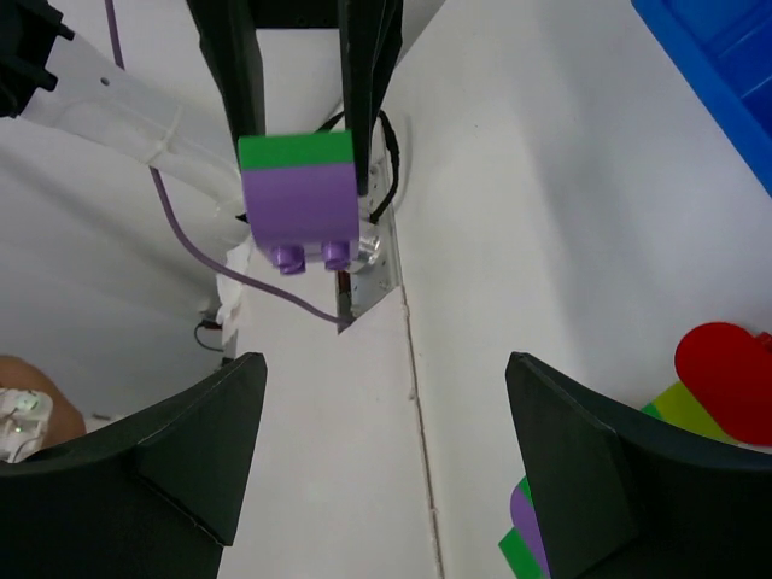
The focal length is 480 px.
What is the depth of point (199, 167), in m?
0.437
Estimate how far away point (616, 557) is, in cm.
8.0
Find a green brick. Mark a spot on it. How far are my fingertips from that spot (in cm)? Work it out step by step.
Where the fingertips would meet: at (385, 364), depth ≈ 14.9 cm
Green brick: at (280, 151), depth ≈ 13.1 cm
Ahead = object depth − fingertip depth = 13.1 − 14.9 = -1.8 cm
Right of the fingertips ≈ -2.9 cm
Down from the fingertips ≈ -6.2 cm
Straight-line distance = √(ahead² + right² + down²) = √((-1.8)² + (-2.9)² + (-6.2)²) = 7.1 cm
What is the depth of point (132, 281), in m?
1.273
